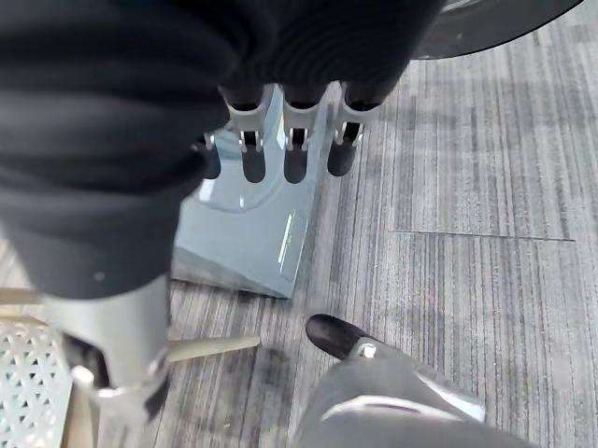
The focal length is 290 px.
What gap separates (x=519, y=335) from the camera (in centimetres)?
49.8

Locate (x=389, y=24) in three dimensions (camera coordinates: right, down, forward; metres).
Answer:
(0.021, -0.048, 0.064)

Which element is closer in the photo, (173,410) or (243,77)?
(243,77)

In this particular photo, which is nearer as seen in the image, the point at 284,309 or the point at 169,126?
the point at 169,126

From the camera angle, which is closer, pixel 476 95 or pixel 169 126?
pixel 169 126

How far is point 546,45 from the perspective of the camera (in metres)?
0.662

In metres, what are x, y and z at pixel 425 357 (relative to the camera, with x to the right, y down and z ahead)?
(0.237, 0.209, 0.522)

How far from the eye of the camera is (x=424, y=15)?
0.208ft

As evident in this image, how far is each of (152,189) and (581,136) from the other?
812 millimetres

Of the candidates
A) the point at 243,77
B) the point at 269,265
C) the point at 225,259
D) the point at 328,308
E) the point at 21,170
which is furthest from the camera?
the point at 328,308

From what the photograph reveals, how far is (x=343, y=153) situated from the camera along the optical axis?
15.9 centimetres

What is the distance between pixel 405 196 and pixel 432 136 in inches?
6.34

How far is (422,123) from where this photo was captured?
0.685 metres

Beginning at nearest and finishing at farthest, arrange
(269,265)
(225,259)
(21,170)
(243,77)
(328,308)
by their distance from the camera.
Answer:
(21,170) → (243,77) → (225,259) → (269,265) → (328,308)

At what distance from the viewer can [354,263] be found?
2.022 feet

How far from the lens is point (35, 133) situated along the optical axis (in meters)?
0.050

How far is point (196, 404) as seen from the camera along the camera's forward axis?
0.619 m

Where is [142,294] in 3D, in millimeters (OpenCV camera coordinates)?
(-42, 15, 83)

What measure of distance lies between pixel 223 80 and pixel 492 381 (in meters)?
0.608

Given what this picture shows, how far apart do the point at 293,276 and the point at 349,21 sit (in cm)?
55.4

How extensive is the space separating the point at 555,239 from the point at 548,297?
10.9 cm

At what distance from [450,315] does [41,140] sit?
1.992ft

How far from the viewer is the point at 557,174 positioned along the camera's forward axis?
56.4 centimetres
